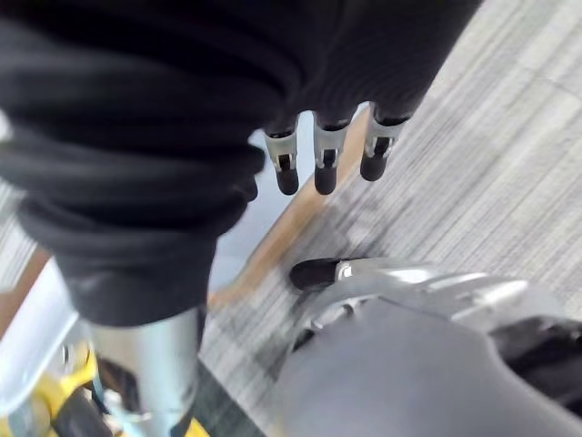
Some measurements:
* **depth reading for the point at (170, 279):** 7.0 cm
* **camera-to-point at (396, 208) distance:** 57.5 cm
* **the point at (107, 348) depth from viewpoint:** 8.4 cm
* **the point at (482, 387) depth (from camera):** 11.8 cm
